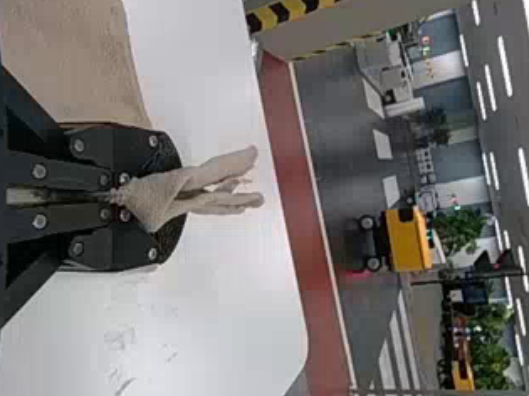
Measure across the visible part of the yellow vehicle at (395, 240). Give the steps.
Real size ≈ 68.4 cm
Endpoints: (392, 211), (400, 271)
Size in pixels = √((400 − 392)² + (271 − 211)²) = 61 px
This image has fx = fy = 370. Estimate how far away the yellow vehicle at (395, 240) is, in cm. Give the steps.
Distance = focal length × real size / size in pixels = 370 × 68.4 / 61 = 414.9 cm
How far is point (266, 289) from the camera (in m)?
0.475
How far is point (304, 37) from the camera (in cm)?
255.8
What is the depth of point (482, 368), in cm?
907.2
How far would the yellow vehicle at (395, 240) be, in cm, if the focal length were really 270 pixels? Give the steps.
Distance = focal length × real size / size in pixels = 270 × 68.4 / 61 = 302.8 cm
